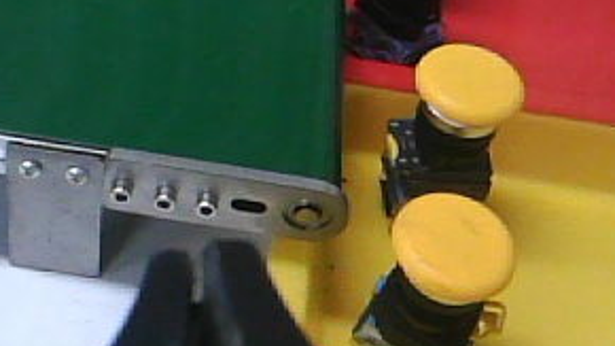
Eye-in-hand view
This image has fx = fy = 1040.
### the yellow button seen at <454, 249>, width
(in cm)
about 3.6 cm

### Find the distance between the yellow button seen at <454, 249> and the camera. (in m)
about 0.318 m

